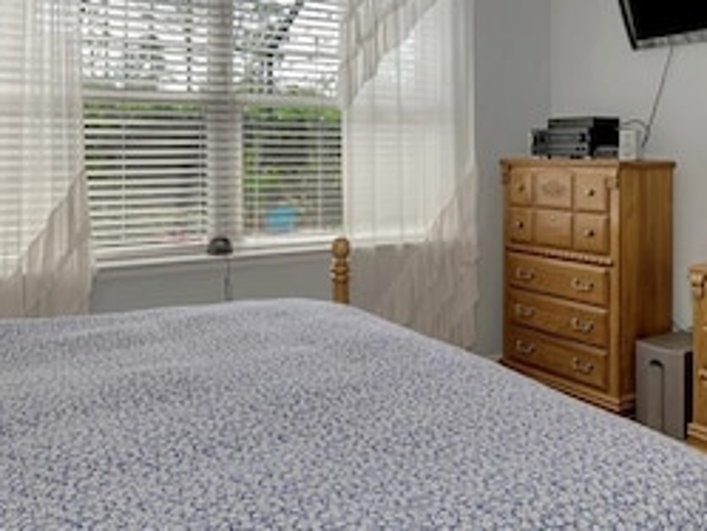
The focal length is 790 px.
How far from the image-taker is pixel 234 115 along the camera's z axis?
363 cm

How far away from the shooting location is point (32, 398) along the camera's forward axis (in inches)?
65.2

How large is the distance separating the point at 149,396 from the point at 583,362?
8.68ft

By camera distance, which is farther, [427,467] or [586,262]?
[586,262]

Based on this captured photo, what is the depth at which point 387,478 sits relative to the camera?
126cm

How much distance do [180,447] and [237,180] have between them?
93.7 inches

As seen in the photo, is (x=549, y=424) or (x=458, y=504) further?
(x=549, y=424)

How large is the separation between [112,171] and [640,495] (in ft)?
8.88

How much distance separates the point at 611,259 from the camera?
361 centimetres

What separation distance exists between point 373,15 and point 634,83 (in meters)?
1.41

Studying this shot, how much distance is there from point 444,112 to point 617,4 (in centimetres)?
109

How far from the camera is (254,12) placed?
359 centimetres

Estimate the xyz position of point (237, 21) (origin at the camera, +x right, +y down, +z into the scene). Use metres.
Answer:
(-0.53, -1.14, 3.57)

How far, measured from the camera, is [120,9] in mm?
3305

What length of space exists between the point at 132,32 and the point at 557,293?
2.34 meters

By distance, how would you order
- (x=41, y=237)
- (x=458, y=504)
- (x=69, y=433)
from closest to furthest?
(x=458, y=504) < (x=69, y=433) < (x=41, y=237)

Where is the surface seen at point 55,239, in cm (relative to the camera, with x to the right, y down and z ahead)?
(-115, -12, 321)

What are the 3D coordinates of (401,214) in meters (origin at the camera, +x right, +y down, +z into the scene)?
(0.26, -0.28, 4.00)

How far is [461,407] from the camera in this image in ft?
5.17

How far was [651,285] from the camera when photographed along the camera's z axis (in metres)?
3.74

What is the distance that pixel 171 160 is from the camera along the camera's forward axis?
353cm

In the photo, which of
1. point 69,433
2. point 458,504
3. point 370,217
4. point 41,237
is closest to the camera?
point 458,504
